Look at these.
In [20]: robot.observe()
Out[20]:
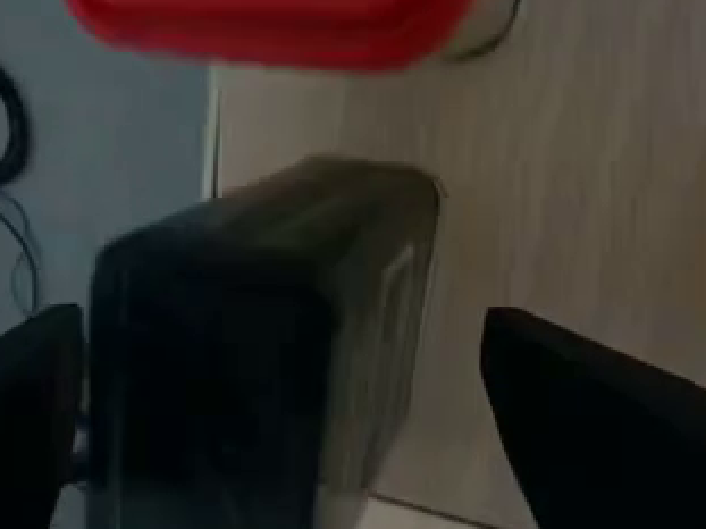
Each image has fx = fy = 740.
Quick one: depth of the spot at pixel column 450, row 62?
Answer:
14.1 cm.
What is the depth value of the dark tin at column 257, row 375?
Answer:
8.1 cm.
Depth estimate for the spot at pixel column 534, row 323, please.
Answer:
10.3 cm.
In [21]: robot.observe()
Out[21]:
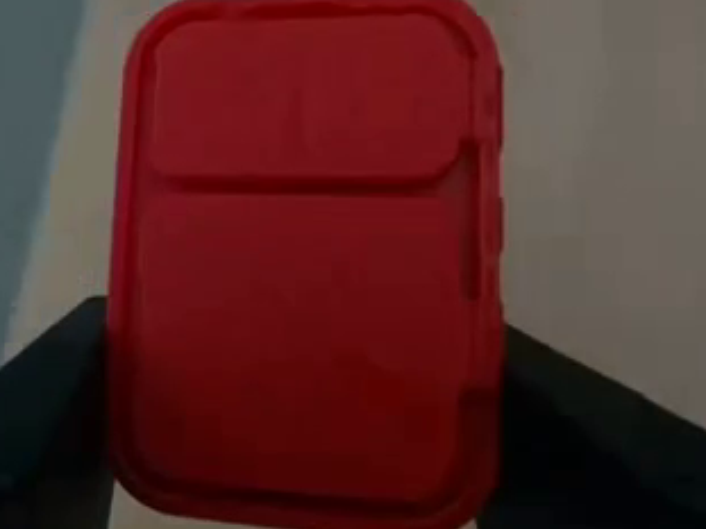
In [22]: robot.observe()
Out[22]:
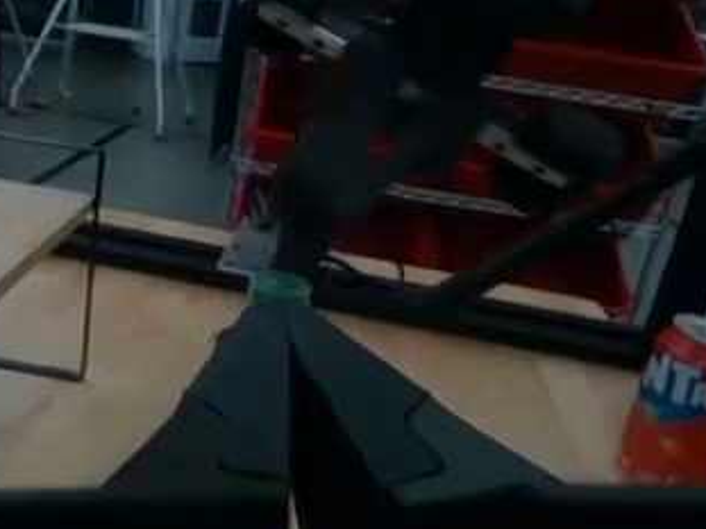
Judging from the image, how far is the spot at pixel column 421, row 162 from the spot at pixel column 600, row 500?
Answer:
32.5 cm.
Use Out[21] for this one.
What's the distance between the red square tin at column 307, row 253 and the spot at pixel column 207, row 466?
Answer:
2.6 cm.
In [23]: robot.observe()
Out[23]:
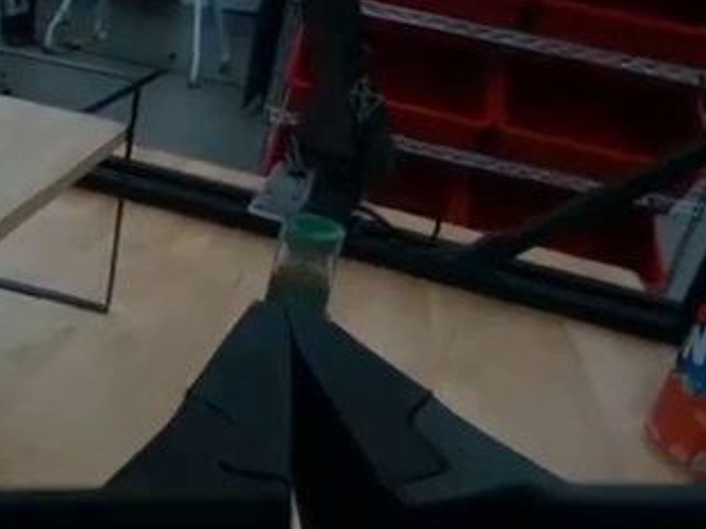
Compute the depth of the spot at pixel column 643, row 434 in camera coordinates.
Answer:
61.1 cm.
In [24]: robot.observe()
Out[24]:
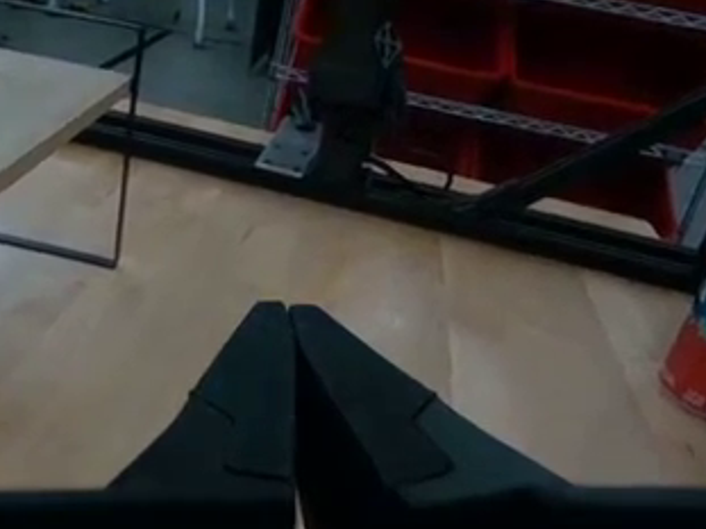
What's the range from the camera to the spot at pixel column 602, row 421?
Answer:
53.6 cm.
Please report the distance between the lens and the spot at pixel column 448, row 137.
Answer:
222.3 cm.
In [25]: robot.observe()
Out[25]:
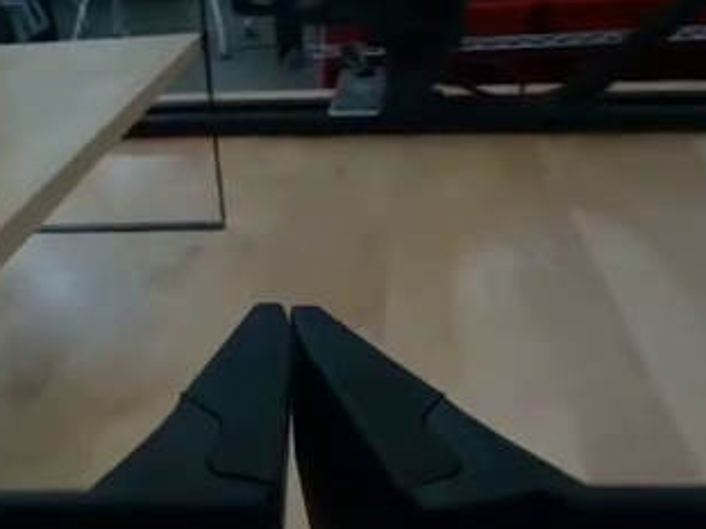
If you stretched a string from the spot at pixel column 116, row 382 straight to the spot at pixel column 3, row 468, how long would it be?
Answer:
7.7 cm.
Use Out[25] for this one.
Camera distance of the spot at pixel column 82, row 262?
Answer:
51.8 cm.
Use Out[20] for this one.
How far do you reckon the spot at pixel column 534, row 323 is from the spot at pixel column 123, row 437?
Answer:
5.5 cm.
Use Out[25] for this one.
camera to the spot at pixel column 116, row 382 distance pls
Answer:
39.2 cm.
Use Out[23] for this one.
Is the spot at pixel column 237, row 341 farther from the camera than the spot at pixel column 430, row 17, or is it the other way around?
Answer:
The spot at pixel column 430, row 17.
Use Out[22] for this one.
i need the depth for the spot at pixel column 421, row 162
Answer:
35.8 cm.
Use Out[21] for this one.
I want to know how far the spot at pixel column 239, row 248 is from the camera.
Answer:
8.3 cm.
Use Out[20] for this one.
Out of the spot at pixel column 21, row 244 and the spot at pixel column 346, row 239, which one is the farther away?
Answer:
The spot at pixel column 21, row 244.
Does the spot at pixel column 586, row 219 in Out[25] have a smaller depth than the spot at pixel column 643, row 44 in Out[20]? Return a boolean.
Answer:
False
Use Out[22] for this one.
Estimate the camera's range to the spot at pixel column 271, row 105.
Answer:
207.6 cm.
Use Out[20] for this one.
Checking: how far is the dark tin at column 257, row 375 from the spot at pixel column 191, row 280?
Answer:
1.3 cm.
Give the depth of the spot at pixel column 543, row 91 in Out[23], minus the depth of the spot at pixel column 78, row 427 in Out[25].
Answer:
191.4 cm.
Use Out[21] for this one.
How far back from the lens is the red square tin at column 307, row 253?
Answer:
8.3 cm.
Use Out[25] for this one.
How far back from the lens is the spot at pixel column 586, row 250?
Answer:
52.1 cm.
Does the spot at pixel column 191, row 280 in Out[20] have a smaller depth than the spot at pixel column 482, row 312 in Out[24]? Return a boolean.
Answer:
True
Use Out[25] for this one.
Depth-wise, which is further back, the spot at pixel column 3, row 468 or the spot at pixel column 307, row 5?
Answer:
The spot at pixel column 307, row 5.
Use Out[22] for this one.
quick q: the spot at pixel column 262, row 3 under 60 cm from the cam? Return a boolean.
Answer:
True
